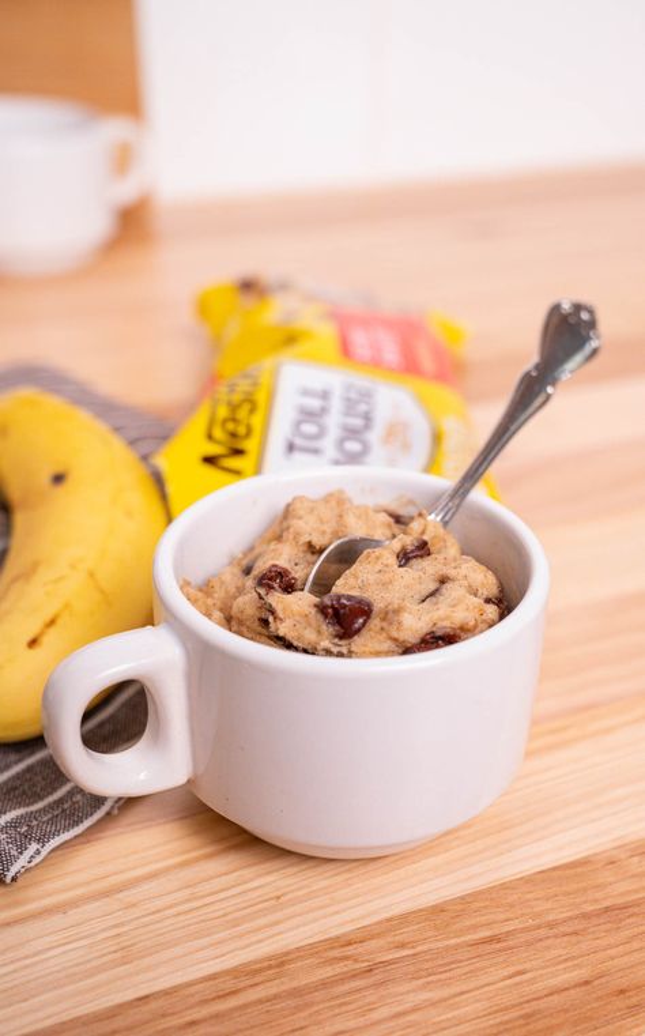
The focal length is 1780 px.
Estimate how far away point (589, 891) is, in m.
0.424
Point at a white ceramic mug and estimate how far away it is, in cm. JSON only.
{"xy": [305, 704], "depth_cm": 39.8}
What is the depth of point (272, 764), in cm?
40.9
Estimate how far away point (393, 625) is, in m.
0.414
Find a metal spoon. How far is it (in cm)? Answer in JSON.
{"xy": [523, 405], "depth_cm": 49.8}
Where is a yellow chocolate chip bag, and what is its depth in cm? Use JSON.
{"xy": [316, 391], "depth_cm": 56.5}
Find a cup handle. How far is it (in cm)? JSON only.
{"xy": [161, 724], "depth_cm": 41.9}
